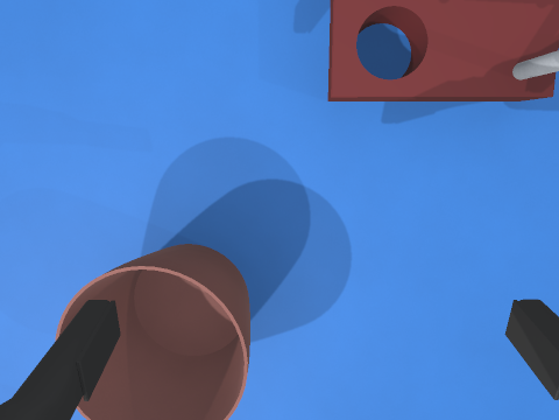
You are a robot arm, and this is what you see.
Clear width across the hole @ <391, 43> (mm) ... 28
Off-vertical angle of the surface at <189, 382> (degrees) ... 8
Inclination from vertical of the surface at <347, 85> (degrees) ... 90
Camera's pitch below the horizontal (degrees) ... 79
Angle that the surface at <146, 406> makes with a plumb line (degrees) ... 6
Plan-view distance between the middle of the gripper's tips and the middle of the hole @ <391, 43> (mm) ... 83
